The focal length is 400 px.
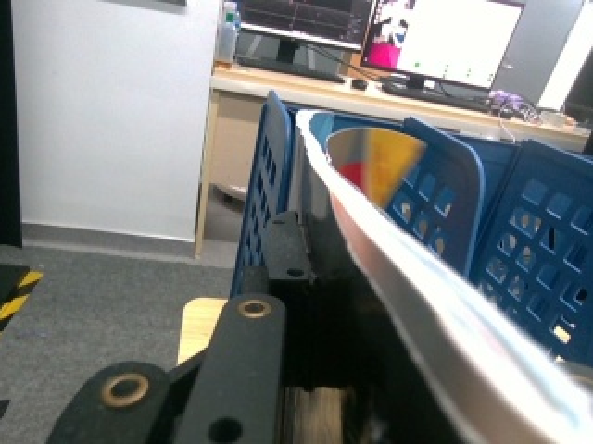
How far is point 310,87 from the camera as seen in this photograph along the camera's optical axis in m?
1.498

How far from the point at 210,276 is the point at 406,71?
1272 mm

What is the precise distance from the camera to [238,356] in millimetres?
61

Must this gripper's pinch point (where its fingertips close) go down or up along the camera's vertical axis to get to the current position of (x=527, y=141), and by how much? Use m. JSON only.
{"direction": "up", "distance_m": 0.057}

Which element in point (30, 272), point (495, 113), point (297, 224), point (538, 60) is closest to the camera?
point (297, 224)

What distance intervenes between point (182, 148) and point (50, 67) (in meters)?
0.494

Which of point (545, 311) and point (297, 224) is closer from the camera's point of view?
point (297, 224)

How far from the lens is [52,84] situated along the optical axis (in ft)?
4.184

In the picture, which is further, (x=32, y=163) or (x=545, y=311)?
(x=32, y=163)

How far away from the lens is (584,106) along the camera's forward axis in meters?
2.223

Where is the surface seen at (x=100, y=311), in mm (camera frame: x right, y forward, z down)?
(-640, 1268, 294)

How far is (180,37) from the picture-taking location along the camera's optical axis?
1.286m

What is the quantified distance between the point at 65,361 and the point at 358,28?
1700 mm

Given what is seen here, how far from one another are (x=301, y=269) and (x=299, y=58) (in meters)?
1.983

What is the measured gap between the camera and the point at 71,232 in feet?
4.984

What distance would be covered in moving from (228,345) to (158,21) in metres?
1.428

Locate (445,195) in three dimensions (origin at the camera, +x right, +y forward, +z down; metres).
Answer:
(0.072, 0.202, -0.013)

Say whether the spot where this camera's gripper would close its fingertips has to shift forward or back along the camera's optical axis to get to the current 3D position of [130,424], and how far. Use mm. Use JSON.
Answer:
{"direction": "back", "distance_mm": 63}

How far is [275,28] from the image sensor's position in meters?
1.729

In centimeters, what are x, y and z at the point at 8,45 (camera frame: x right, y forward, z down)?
(-75.2, 98.8, -46.2)

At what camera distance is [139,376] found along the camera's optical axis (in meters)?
0.059

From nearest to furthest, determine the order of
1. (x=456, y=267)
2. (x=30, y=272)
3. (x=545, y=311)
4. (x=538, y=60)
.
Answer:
1. (x=456, y=267)
2. (x=545, y=311)
3. (x=30, y=272)
4. (x=538, y=60)

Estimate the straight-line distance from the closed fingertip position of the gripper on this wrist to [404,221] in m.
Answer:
0.129

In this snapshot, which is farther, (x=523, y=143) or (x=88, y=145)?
(x=88, y=145)

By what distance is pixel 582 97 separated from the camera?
2249 mm

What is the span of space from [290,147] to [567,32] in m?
2.702

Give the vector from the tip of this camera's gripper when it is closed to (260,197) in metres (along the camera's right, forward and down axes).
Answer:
(-0.020, 0.087, -0.020)
